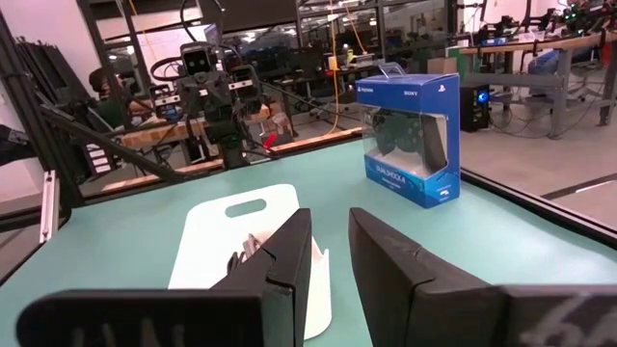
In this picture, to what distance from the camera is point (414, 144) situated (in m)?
0.47

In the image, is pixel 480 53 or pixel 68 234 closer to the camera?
pixel 68 234

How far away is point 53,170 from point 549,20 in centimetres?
404.4

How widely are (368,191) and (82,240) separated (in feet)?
1.69

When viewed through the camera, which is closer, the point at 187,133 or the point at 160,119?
the point at 187,133

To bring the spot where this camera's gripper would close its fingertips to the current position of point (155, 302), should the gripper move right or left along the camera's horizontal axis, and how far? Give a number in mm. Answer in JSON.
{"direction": "left", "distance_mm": 27}

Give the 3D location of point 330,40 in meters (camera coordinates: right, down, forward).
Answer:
(0.357, -1.977, 4.716)

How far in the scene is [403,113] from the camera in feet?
1.54

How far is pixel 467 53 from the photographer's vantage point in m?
3.46

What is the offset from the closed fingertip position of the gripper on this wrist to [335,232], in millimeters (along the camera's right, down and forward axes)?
(30, 68, 335)

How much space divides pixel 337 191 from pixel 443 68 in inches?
203.86

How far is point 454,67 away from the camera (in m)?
4.57

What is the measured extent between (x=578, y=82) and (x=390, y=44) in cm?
264.2

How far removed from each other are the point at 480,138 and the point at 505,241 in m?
3.16

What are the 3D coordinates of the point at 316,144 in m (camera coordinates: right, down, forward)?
(0.028, -0.074, 0.847)

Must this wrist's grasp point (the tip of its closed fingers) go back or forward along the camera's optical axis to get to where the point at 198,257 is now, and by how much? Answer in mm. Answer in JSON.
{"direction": "forward", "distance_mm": 267}

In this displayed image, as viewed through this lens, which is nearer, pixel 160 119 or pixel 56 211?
pixel 56 211

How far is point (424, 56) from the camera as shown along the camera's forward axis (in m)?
5.09

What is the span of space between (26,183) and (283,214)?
14.533ft

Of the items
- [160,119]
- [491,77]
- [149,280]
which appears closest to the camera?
[149,280]

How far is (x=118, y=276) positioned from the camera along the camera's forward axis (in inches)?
16.91

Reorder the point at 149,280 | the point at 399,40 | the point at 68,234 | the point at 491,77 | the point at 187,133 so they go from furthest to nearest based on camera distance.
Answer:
the point at 399,40 > the point at 491,77 > the point at 187,133 > the point at 68,234 > the point at 149,280

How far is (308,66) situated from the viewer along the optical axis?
4424 mm

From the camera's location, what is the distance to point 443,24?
498.1cm

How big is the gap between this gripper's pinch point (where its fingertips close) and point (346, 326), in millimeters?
222

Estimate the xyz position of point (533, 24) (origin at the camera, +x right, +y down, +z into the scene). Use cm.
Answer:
(232.0, -150.1, 317.7)

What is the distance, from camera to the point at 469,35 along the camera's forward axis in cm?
366.6
